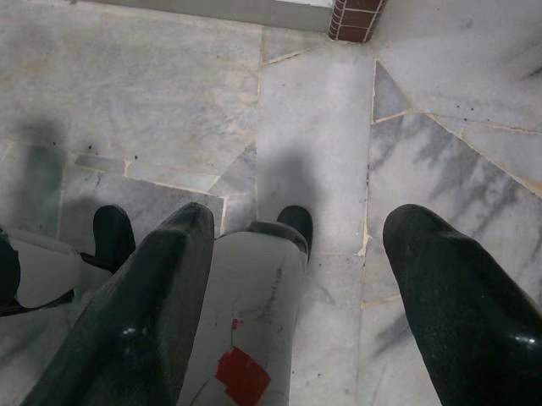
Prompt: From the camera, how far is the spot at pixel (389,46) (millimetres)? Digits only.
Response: 627

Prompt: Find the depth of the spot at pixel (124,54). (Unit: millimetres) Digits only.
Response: 662

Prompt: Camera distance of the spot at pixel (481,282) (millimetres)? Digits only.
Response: 62

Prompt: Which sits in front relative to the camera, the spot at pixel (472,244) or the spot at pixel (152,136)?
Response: spot at pixel (472,244)

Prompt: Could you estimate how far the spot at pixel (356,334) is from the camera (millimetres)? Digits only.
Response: 630

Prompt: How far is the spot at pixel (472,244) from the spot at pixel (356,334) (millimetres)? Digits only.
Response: 618

